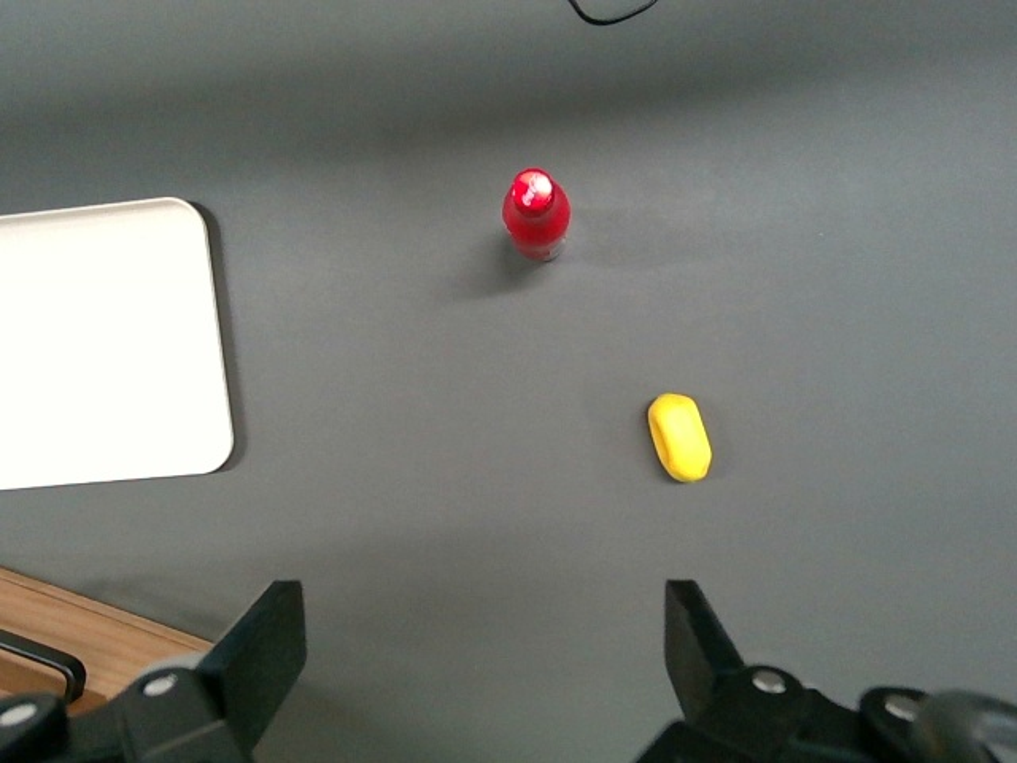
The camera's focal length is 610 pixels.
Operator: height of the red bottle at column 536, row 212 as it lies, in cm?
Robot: 16.6 cm.
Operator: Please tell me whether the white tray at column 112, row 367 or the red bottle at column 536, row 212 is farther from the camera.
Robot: The white tray.
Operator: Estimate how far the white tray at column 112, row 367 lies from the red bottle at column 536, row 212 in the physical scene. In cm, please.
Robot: 45.3 cm.
